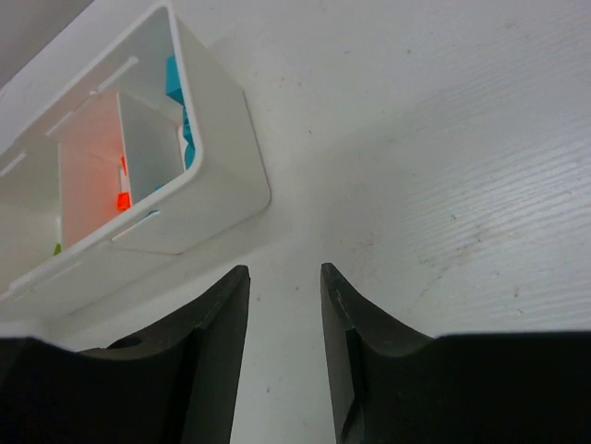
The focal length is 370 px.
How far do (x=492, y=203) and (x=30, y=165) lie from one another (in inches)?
15.43

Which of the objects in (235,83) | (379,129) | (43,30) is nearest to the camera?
(379,129)

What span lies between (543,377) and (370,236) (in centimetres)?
20.8

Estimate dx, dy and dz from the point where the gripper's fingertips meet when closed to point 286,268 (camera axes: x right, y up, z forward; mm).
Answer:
(-2, -12, 114)

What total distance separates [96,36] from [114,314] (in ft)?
1.201

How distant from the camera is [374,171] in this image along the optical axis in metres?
0.244

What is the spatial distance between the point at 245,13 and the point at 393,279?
27.9 cm

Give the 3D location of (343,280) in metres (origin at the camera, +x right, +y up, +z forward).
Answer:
(0.015, -0.018, 0.120)

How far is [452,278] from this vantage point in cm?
20.8

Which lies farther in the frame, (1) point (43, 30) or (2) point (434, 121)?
(1) point (43, 30)

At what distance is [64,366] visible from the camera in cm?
3.8

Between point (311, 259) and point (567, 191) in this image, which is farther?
point (311, 259)

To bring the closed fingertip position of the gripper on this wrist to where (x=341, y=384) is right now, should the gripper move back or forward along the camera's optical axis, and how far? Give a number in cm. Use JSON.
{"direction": "back", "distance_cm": 6.4}

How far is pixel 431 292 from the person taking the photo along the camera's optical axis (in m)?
0.212

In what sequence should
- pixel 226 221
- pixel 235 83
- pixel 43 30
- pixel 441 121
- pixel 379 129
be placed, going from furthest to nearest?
pixel 43 30 > pixel 235 83 > pixel 226 221 > pixel 379 129 > pixel 441 121

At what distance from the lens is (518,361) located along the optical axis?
32 millimetres

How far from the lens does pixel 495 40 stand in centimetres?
22.1

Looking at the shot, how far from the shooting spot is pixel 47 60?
0.532 m

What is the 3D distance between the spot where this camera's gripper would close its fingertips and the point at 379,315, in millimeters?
64

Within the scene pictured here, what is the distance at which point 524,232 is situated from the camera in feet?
0.637

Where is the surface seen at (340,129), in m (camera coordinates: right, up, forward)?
(0.031, 0.069, 0.263)

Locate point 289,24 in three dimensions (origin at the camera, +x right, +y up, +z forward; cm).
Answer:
(-0.7, 17.0, 30.8)

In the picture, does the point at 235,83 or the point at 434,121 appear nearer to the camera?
the point at 434,121

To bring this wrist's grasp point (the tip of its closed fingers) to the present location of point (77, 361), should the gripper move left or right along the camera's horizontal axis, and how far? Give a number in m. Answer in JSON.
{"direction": "left", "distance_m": 0.019}

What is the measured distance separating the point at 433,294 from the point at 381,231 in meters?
0.049

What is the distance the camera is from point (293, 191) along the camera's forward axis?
10.75 inches

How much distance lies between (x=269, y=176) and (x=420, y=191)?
0.384ft
